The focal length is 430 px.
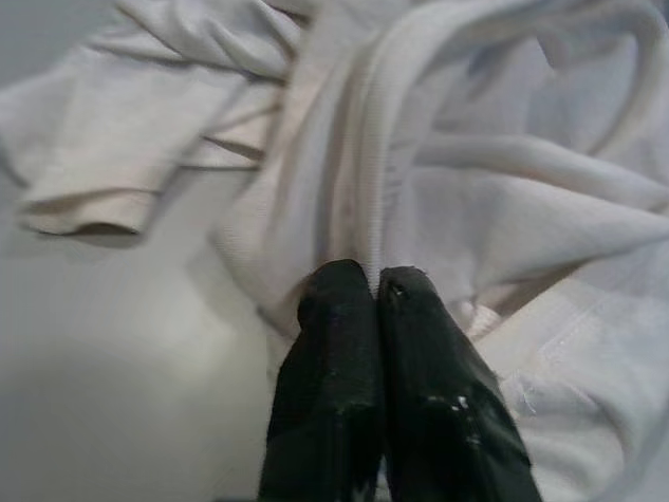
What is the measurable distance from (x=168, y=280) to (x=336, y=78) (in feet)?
0.291

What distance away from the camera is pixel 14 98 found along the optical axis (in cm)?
17.1

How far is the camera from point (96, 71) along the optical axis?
0.181 metres

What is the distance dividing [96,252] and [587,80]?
7.08 inches

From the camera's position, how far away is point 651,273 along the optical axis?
4.66 inches

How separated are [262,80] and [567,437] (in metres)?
0.161

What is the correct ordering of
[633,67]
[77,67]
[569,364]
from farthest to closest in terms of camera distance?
[77,67]
[633,67]
[569,364]

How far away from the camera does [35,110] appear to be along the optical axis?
17.3 centimetres

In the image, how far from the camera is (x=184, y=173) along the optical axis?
0.570 feet

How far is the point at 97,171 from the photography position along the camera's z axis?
161 millimetres

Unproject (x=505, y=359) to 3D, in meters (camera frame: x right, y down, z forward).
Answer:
(0.043, 0.027, 0.106)

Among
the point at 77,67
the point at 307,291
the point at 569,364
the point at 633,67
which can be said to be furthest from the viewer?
the point at 77,67

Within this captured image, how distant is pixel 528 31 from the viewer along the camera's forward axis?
128 millimetres

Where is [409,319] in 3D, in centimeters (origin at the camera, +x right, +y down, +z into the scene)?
(1.2, 1.1, 7.1)

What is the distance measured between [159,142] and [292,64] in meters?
0.060

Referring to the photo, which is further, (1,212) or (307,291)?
(1,212)

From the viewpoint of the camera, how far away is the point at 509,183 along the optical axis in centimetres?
11.3

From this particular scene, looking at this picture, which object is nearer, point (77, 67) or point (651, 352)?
point (651, 352)

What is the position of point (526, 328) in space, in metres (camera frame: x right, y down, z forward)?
(0.050, 0.020, 0.110)

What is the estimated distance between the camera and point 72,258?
0.512ft

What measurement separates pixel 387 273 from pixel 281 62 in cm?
11.7

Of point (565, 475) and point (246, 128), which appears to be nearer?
point (565, 475)
